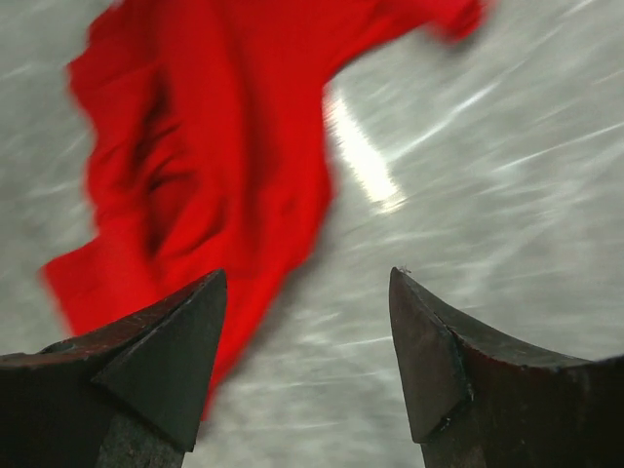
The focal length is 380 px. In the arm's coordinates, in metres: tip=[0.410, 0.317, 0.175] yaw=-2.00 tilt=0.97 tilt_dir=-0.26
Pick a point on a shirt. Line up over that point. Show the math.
Shirt: pixel (205, 156)
Going straight down, the gripper lands at: (363, 269)
Offset right in the image ~ -0.117 m
Offset up in the image ~ 0.087 m
Image right, in the arm's axes = (cos(yaw), sin(yaw)) = (cos(-2.00), sin(-2.00)) = (-0.416, -0.909)
Image up, in the arm's axes = (-sin(yaw), cos(yaw)) = (0.909, -0.416)
Move = offset right * image right + offset up * image up = -0.117 * (-0.416, -0.909) + 0.087 * (0.909, -0.416) = (0.128, 0.070) m
Goal = tip + move = (0.410, 0.317) + (0.128, 0.070) = (0.538, 0.387) m
Length of the move = sqrt(0.128**2 + 0.070**2) = 0.146 m
Already lined up (within 0.02 m)? 0.146 >= 0.02, so no
